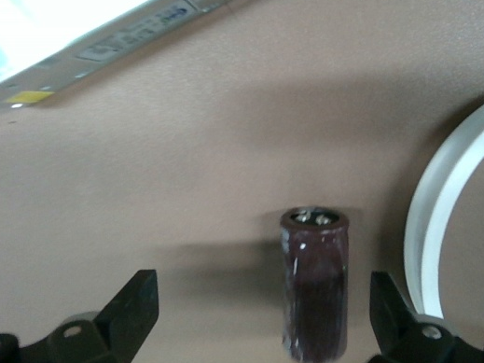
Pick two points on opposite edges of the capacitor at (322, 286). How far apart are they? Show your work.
True size ≈ 2.6 cm
Endpoints: (284, 286), (347, 286)
Apparent size = 347 − 284 = 63 px
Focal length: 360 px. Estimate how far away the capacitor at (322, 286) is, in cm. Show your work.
Distance = focal length × true size ÷ apparent size = 360 × 2.6 ÷ 63 = 14.9 cm
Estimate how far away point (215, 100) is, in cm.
16.2
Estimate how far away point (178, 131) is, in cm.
16.4
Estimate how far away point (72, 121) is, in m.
0.164
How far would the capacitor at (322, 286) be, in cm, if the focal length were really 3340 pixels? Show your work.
Distance = focal length × true size ÷ apparent size = 3340 × 2.6 ÷ 63 = 137.8 cm
